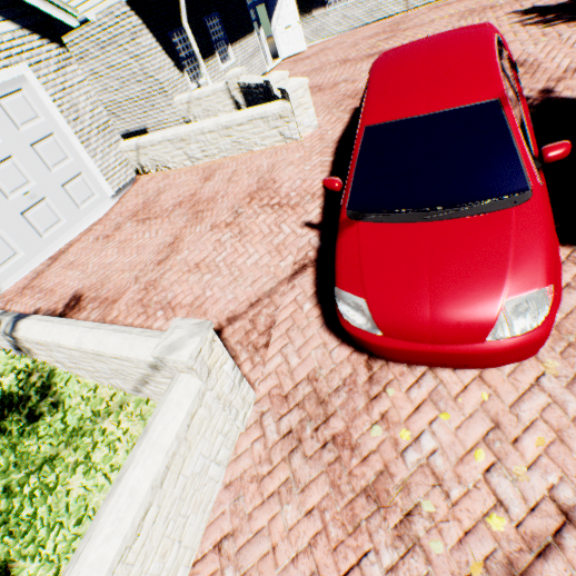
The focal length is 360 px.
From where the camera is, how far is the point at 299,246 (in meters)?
5.21

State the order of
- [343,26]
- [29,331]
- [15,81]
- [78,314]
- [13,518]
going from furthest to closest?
1. [343,26]
2. [15,81]
3. [78,314]
4. [29,331]
5. [13,518]

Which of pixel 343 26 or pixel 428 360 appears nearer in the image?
pixel 428 360

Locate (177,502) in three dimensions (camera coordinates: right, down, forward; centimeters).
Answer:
(-96, 182, 314)

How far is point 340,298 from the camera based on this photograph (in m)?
3.54

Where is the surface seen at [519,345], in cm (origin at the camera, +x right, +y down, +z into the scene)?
(180, 44, 289)

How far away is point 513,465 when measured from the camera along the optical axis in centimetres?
297

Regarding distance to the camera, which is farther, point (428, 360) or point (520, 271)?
point (428, 360)

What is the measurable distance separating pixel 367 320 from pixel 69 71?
8.41 m

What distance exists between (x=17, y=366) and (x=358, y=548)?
5.35 m

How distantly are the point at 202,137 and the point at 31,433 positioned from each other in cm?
607

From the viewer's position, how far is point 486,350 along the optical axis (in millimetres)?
2948

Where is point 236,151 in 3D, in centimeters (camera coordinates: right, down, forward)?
(-112, -294, 741)

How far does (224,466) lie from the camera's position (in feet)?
12.2

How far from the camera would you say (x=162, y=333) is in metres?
3.75

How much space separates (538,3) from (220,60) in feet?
30.7

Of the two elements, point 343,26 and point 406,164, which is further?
point 343,26

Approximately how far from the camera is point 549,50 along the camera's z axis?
6.02 meters

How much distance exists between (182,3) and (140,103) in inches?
121

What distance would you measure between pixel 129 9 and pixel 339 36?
10.6m

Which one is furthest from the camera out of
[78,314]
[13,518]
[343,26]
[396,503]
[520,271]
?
[343,26]

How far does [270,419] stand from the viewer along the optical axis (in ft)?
12.8

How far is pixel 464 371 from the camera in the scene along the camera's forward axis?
11.4 feet
